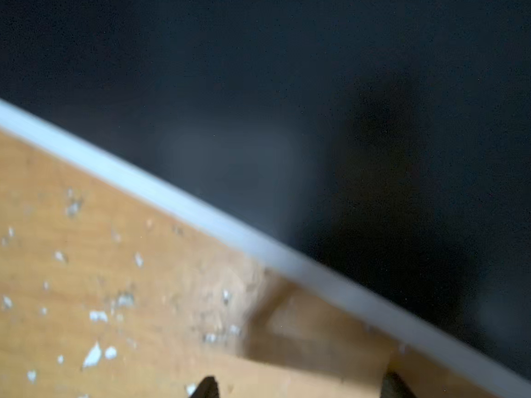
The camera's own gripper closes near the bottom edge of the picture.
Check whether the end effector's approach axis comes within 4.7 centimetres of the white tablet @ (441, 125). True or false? False.
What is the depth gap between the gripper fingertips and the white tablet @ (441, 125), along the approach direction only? 0.5 inches.
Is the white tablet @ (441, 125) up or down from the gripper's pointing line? Up.
